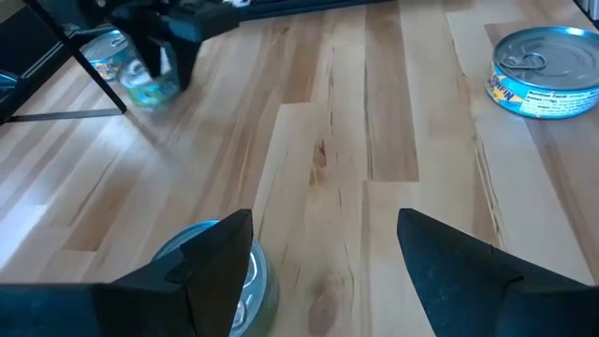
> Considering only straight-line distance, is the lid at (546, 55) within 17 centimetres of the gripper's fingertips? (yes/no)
no
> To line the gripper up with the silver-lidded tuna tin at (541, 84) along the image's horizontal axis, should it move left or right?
right
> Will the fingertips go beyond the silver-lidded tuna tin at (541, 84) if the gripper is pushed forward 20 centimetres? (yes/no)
yes
